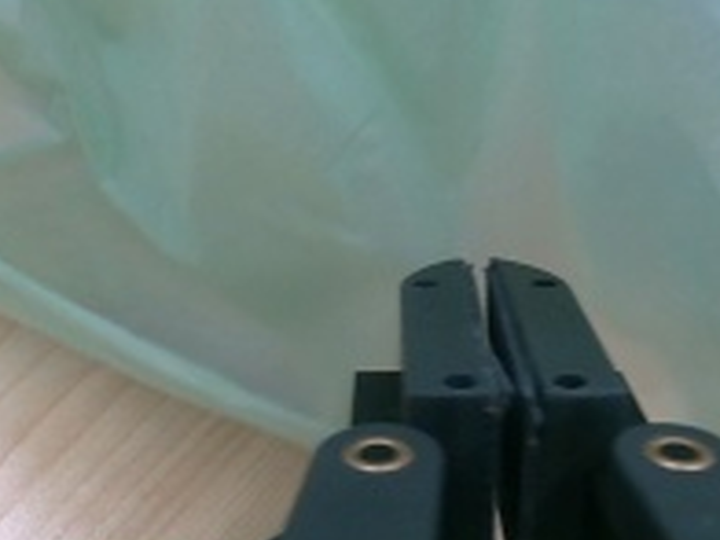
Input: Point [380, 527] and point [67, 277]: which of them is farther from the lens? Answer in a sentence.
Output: I'd go with point [67, 277].
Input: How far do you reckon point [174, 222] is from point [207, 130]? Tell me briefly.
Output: Looks like 0.9 inches.
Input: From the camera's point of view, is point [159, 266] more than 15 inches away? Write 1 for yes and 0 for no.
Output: 0
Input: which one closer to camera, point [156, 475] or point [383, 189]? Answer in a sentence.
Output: It's point [383, 189].
